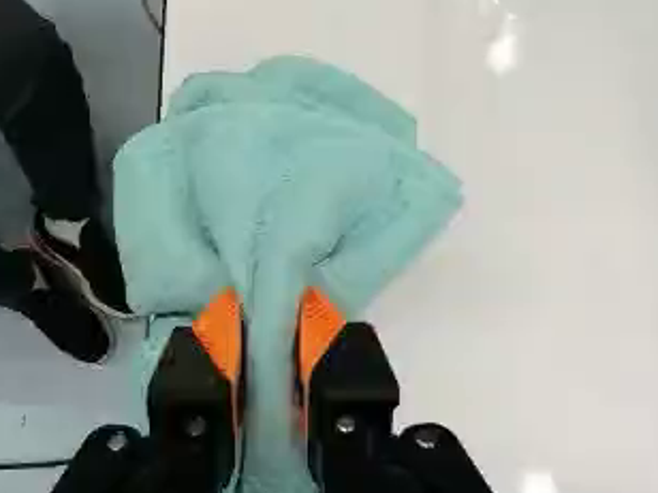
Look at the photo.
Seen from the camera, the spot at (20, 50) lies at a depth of 22.2 in.
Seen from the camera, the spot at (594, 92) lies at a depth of 14.5 in.
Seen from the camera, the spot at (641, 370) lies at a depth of 13.4 in.
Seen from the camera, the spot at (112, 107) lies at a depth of 43.8 in.
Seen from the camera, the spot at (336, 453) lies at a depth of 4.9 in.
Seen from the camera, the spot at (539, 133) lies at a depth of 14.1 in.
